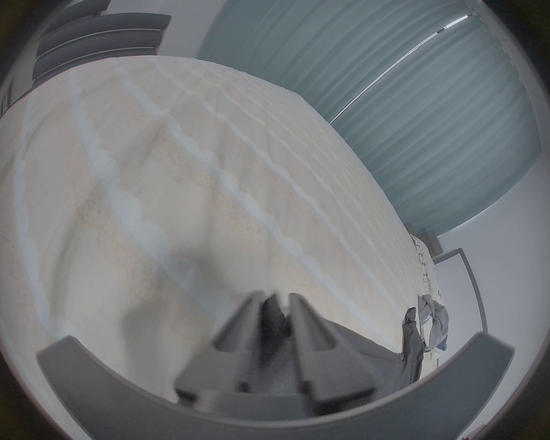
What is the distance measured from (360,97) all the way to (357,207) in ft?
3.731

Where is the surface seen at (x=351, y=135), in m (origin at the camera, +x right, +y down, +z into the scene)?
(0.635, -0.692, 1.030)

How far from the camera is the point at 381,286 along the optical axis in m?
0.223

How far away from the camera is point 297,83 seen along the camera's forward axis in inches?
36.93

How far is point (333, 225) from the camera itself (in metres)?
0.202

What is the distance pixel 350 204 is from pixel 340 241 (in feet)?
0.420

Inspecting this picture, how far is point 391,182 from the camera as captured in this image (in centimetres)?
109.7

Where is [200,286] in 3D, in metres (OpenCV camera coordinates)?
(-0.044, 0.039, 0.078)

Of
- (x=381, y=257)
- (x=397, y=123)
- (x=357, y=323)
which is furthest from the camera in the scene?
(x=397, y=123)

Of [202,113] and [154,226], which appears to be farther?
[202,113]

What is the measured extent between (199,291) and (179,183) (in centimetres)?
7.7

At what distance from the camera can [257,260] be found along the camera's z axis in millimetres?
109

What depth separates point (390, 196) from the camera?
1171mm

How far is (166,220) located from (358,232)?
0.917 ft

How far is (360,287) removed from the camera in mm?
177

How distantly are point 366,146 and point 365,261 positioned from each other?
1.222 meters

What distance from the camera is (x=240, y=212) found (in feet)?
0.392

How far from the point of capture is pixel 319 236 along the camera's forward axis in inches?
6.69

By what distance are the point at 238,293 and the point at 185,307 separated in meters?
0.034

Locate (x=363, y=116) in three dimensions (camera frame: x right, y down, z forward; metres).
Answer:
(0.692, -0.809, 0.899)

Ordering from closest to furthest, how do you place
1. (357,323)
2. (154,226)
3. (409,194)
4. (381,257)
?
(154,226) → (357,323) → (381,257) → (409,194)

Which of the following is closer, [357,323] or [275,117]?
[357,323]

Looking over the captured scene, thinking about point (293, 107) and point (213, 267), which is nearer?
point (213, 267)
